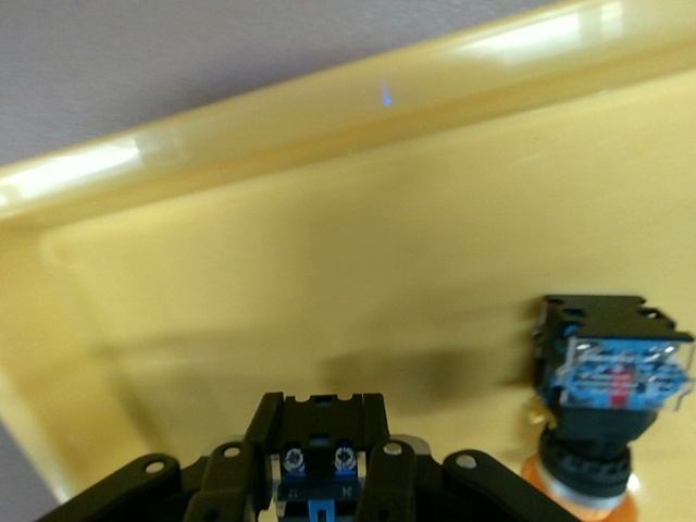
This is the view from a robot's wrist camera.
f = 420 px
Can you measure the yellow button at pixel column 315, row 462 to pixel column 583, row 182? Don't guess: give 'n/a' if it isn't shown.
Roughly 119 millimeters.
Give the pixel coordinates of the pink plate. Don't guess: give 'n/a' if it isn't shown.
n/a
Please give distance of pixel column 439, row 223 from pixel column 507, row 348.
Roughly 56 millimeters.
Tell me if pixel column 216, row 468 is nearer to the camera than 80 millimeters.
No.
